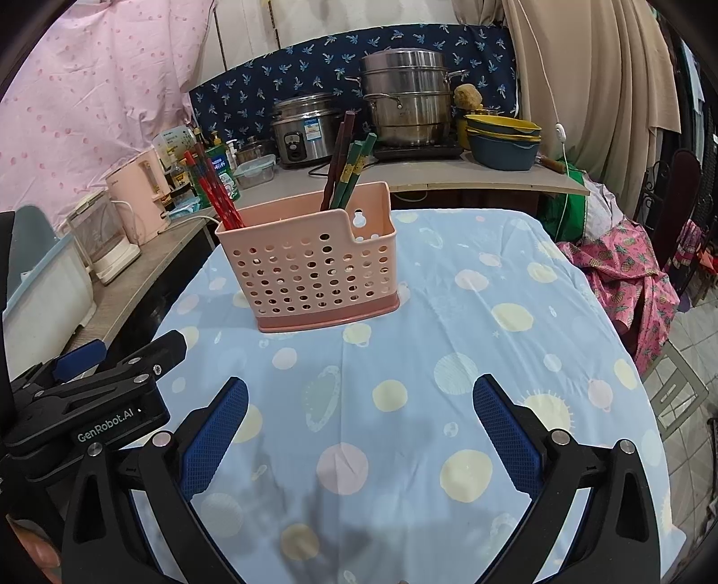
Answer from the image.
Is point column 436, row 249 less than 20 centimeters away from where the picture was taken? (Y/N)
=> N.
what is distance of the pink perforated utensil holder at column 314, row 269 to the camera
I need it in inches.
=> 11.3 inches.
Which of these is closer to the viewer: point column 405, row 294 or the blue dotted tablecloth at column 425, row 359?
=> The blue dotted tablecloth at column 425, row 359.
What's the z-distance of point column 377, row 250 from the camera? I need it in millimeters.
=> 289 millimeters.
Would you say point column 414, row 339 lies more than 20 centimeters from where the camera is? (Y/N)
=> Y.
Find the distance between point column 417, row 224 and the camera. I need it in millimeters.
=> 500 millimeters.
